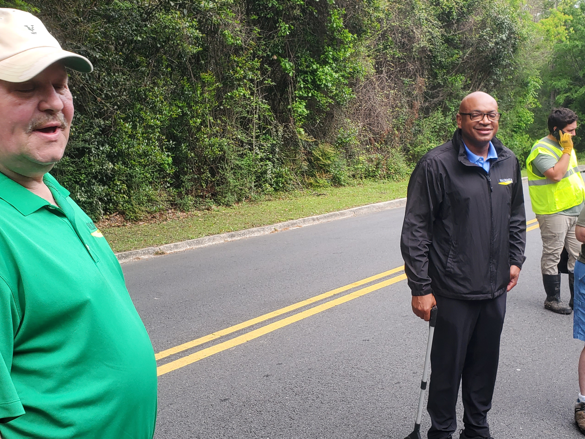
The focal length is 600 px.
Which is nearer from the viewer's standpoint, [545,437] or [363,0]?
[545,437]

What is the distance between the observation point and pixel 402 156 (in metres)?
22.6

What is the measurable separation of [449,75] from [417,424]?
76.5 ft

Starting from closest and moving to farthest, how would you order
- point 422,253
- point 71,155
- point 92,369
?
point 92,369
point 422,253
point 71,155

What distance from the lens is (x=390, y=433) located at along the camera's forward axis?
3923mm

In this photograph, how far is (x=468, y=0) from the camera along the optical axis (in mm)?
24385

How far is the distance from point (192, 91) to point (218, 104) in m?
1.28

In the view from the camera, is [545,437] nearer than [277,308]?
Yes

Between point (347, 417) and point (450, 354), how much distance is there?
0.94m

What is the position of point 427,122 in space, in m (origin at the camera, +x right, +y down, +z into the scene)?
(5.42, -3.90, 24.18)

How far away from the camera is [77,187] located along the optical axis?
12228mm

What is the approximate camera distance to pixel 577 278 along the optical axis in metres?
4.32

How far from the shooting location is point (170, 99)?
13.9 meters

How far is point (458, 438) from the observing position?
3918 mm

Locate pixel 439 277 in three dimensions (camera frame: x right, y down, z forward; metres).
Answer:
(0.88, 0.35, 3.62)

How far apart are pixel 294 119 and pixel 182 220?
5.71 m

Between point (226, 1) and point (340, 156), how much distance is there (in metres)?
7.26

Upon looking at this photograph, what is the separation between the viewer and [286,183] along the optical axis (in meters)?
17.5

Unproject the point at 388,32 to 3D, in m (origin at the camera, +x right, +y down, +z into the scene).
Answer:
(3.50, -6.80, 21.93)

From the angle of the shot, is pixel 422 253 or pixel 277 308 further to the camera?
pixel 277 308

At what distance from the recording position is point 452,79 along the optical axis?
24780 millimetres

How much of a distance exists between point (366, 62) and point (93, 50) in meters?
10.0

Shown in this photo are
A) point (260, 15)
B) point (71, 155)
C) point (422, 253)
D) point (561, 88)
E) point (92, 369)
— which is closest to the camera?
point (92, 369)
